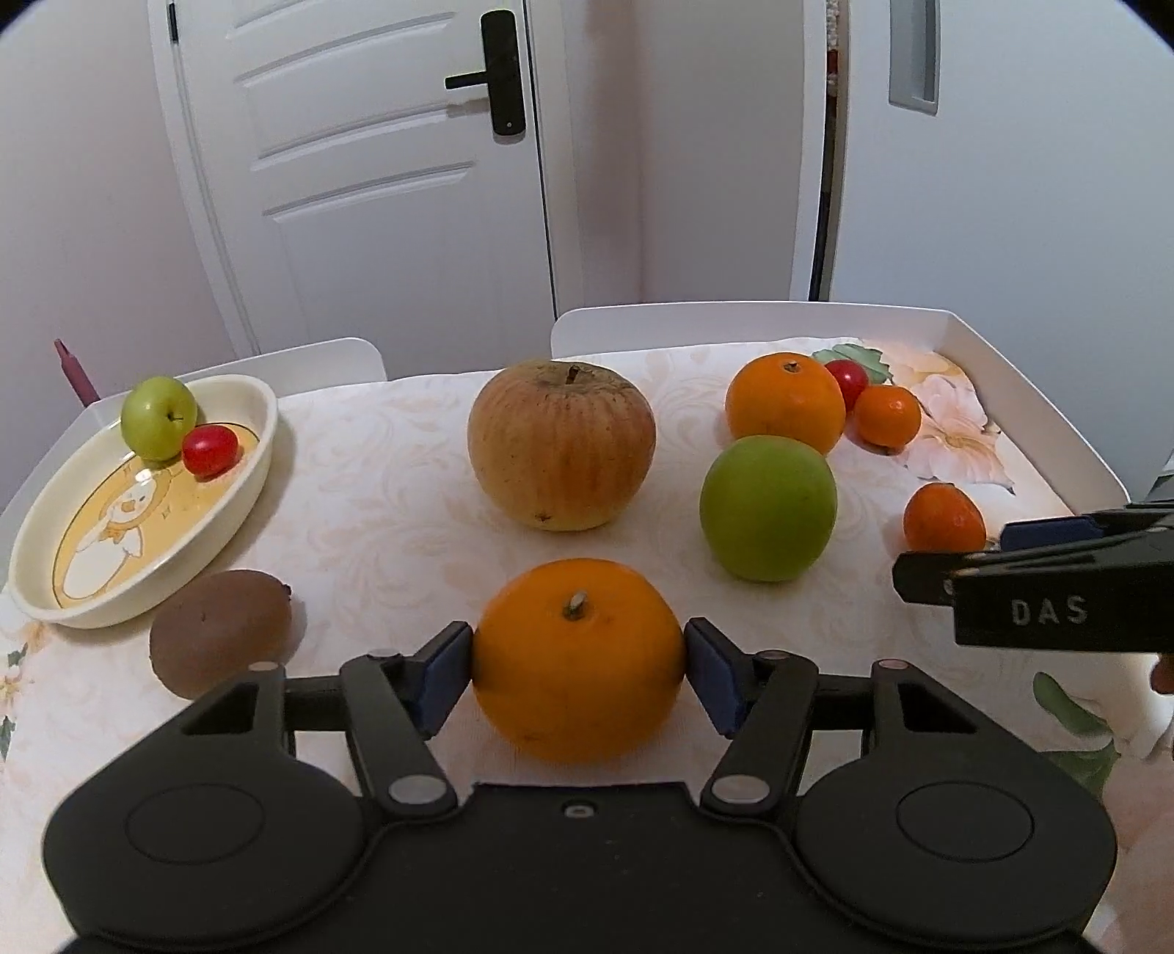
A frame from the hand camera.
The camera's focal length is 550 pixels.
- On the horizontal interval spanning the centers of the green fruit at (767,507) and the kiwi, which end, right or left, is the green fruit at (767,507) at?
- right
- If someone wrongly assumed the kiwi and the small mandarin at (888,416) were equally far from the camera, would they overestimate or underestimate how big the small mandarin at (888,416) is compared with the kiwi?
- underestimate
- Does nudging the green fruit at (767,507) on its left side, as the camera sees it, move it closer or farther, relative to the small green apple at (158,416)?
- farther
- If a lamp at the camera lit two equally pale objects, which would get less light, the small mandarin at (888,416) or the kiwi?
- the small mandarin
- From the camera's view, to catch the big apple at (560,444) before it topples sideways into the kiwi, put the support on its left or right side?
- left
